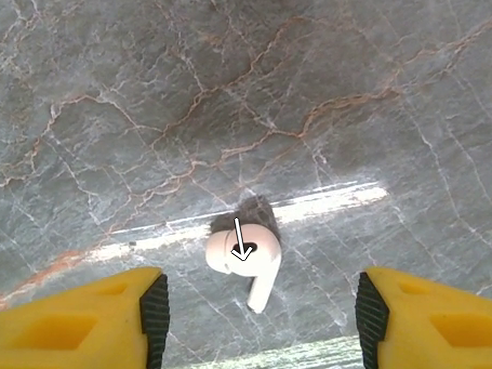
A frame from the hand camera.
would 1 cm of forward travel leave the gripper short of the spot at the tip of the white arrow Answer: yes
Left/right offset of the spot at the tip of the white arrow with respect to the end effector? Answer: It's 0.5 cm to the left.
